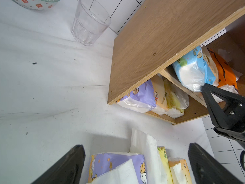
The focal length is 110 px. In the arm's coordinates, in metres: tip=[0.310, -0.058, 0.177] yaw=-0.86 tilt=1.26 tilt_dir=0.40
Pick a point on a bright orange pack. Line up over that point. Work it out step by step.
Bright orange pack: pixel (223, 69)
Spot straight below the gripper: (66, 163)
Error right in the picture ≈ 0.271 m
Error up in the picture ≈ 0.212 m
Picture right, in the arm's axes = (cos(yaw), sin(yaw)) = (cos(-0.86), sin(-0.86)) = (0.652, -0.758)
Picture up, in the arm's axes = (-sin(yaw), cos(yaw)) = (0.758, 0.652)
Move = error right · picture right + error up · picture up = 0.271 · (0.652, -0.758) + 0.212 · (0.758, 0.652) = (0.337, -0.067) m
Target = tip + move = (0.310, -0.058) + (0.337, -0.067) = (0.647, -0.125) m
Distance to move = √(0.337² + (-0.067)²) = 0.344 m
Lined up before the move (within 0.02 m)? 0.344 ≥ 0.02, so no
